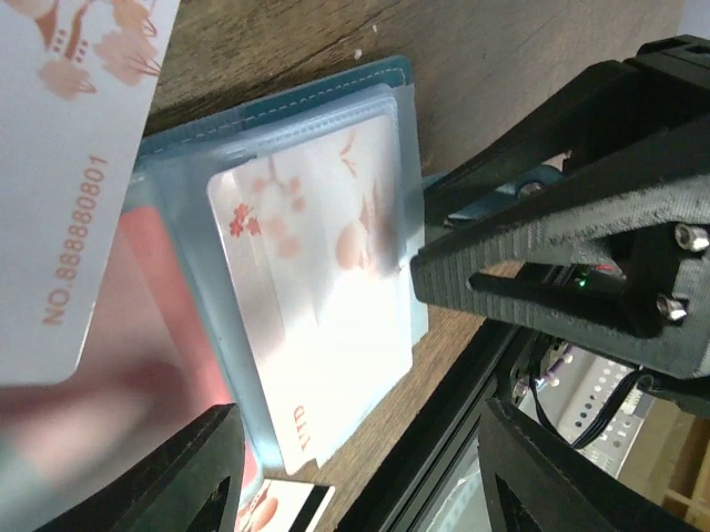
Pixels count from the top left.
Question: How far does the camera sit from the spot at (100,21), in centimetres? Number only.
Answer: 6.5

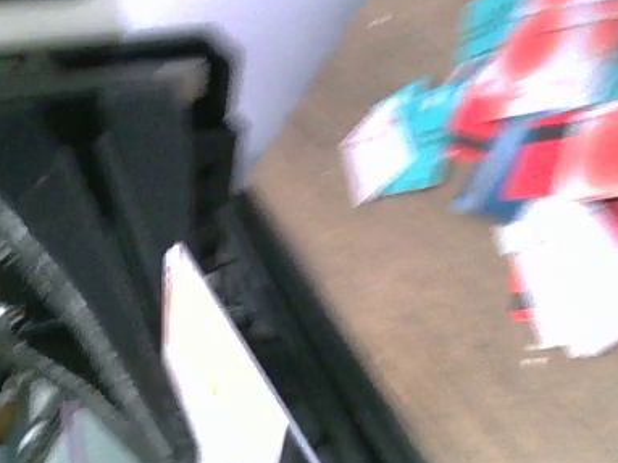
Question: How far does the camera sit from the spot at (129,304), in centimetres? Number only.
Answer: 11.0

